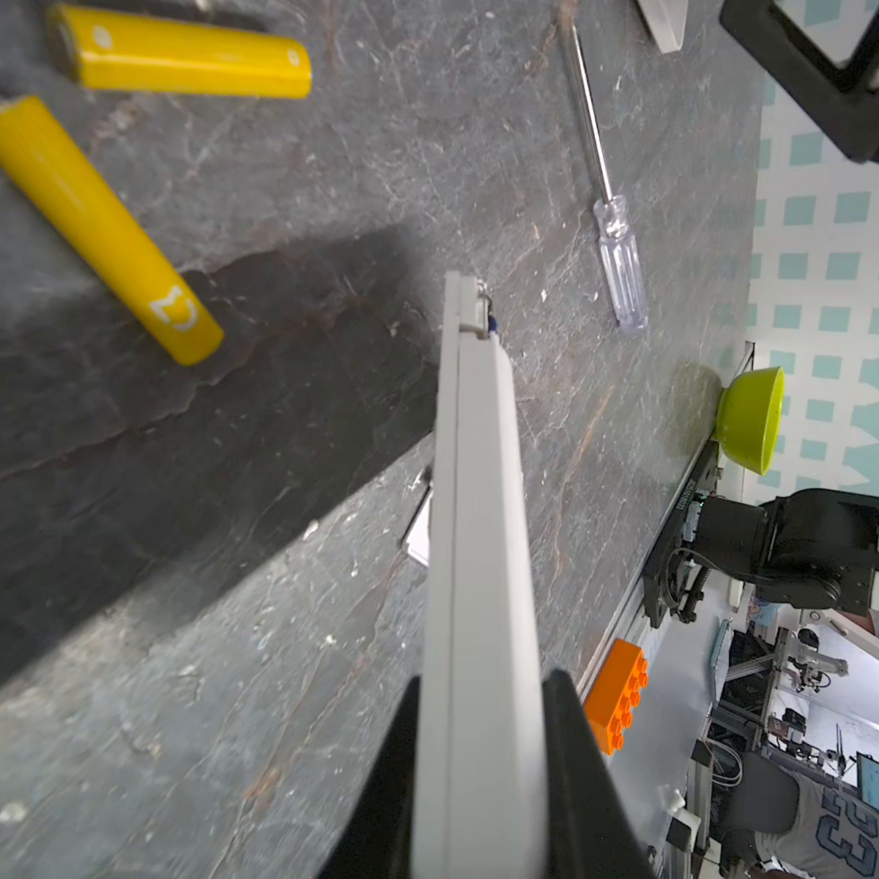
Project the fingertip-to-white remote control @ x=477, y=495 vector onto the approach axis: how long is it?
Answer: 1.1 cm
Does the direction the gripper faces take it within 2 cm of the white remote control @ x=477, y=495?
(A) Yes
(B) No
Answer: (B)
